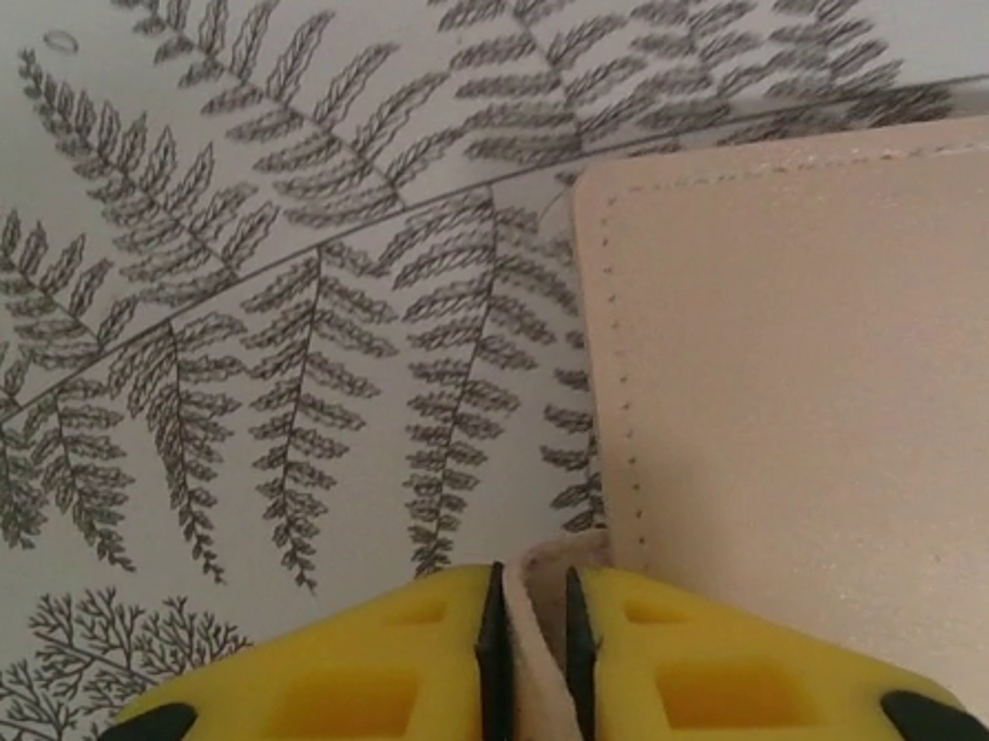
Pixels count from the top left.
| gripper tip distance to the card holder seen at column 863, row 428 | 0.04 m |
